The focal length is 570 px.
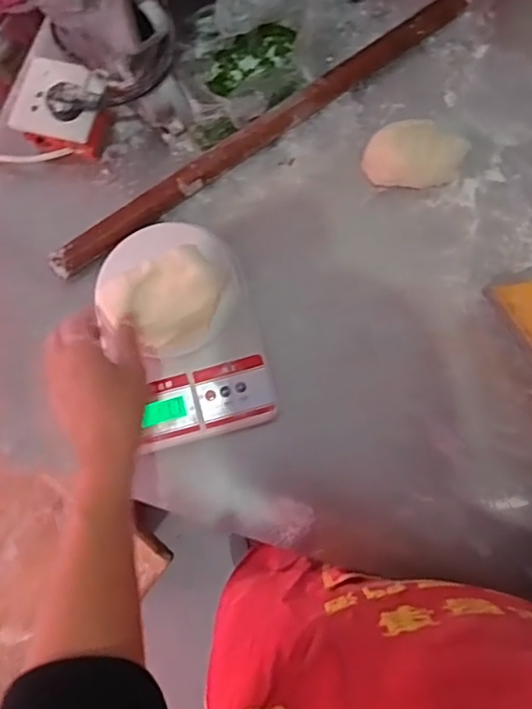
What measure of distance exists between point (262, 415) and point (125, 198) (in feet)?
0.924

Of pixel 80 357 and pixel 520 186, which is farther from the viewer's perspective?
pixel 520 186

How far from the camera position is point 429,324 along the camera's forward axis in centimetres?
58.5

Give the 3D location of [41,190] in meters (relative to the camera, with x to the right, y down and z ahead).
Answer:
(-0.254, -0.185, 0.614)

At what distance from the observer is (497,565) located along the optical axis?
0.544 metres

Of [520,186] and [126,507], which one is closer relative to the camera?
[126,507]

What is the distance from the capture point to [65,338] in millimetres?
448

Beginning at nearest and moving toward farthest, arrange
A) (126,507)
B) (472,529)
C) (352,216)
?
(126,507), (472,529), (352,216)

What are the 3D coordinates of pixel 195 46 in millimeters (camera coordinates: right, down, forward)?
(-79, -347, 605)

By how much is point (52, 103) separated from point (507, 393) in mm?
539

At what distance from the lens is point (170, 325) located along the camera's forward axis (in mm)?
515

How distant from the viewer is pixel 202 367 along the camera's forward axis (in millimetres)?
550

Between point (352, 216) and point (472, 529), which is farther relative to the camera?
point (352, 216)

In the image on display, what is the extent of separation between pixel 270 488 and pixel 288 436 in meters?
0.051

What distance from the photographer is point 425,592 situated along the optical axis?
1.500 ft

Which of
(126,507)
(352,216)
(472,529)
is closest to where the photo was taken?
(126,507)

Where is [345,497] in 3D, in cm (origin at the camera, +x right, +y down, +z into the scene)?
(7.3, 13.1, 55.0)

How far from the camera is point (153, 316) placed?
1.670 ft

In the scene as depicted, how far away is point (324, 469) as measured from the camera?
554mm

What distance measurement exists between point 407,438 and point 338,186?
0.273 meters

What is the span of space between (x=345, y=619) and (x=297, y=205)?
1.294 ft

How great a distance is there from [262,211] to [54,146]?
0.794 ft

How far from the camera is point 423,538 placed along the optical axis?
543mm
